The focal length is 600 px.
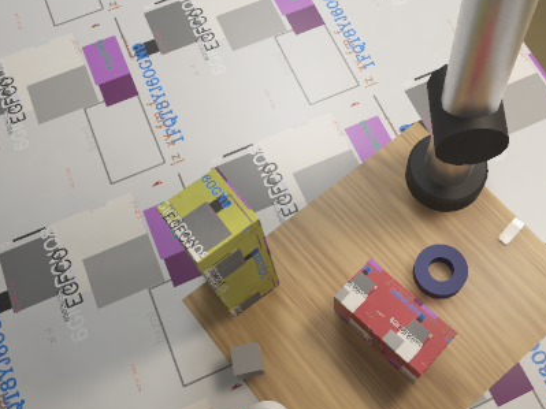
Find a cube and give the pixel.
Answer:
[247,360]

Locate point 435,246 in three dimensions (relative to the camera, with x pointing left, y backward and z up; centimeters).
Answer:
(-20.9, -75.0, -5.4)

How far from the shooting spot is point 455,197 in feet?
2.487

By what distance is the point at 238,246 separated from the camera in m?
0.595

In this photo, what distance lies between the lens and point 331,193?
817 millimetres

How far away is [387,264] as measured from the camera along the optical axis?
76.6cm

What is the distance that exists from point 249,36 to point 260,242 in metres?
0.438

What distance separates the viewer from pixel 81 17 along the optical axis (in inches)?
38.97

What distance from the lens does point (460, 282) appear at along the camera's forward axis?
28.62 inches

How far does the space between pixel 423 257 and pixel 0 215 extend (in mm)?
575

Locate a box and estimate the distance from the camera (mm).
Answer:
(222, 240), 571 mm

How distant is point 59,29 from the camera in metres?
0.983

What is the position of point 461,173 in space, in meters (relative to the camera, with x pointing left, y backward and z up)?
(-0.235, -0.731, 0.039)

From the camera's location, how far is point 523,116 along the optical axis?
2.750ft
